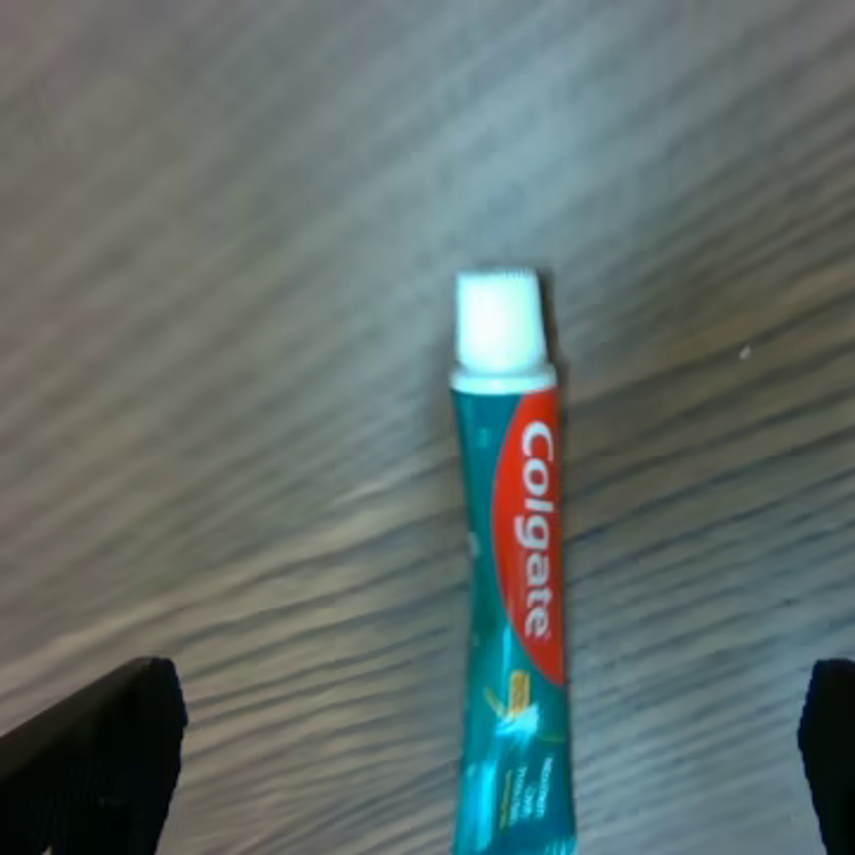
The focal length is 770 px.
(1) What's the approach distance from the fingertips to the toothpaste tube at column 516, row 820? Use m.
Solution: 0.055
